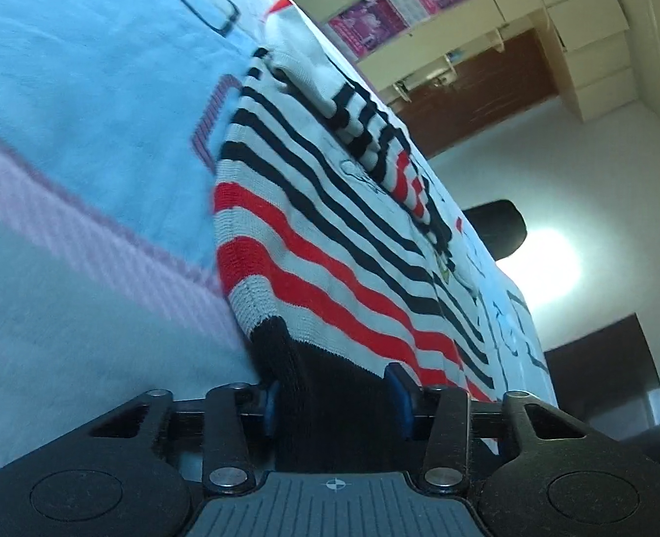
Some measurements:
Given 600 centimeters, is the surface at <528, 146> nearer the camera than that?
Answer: yes
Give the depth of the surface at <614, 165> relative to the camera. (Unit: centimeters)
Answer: 240.0 centimeters
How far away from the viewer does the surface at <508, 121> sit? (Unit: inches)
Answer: 132.0 inches
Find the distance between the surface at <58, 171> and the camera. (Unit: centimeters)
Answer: 9.8 centimeters
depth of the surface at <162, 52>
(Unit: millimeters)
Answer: 172 millimeters
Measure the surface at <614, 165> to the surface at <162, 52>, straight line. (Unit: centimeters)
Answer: 348.3 centimeters
